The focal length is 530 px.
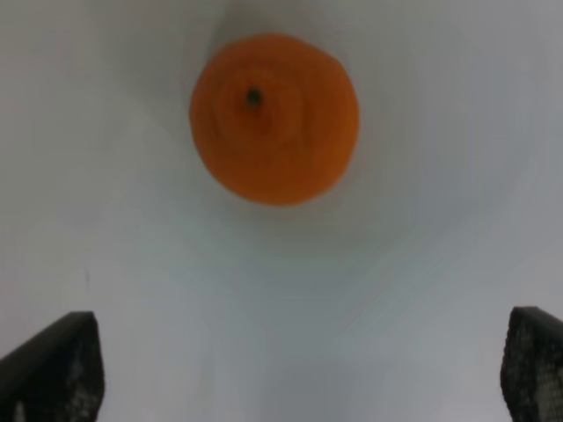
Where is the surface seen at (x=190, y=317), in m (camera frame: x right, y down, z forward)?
(-0.051, 0.058, 0.295)

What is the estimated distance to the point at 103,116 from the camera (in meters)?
0.30

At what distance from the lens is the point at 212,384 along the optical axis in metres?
0.29

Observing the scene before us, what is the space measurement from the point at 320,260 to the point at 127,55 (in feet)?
0.51

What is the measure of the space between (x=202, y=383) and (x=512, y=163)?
20.3 centimetres

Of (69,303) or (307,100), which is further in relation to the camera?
(69,303)

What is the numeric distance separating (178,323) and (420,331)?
13.1cm

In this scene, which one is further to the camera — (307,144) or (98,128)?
(98,128)

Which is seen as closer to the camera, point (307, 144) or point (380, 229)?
point (307, 144)

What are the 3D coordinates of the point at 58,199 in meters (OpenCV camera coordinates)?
(-0.125, -0.007, 0.300)

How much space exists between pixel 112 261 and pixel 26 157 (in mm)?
75

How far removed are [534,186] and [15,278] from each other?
0.29m

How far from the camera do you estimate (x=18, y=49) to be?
30.3cm

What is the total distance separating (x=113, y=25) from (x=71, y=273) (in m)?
0.14

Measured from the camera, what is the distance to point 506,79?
285 millimetres

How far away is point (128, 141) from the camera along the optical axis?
29.8 centimetres

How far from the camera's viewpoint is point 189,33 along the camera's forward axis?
297 millimetres

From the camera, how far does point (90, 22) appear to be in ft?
0.99

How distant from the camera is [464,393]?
0.933 feet

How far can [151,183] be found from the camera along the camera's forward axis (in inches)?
11.70

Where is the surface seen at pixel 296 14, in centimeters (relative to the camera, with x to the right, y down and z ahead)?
(0.7, -10.7, 29.3)
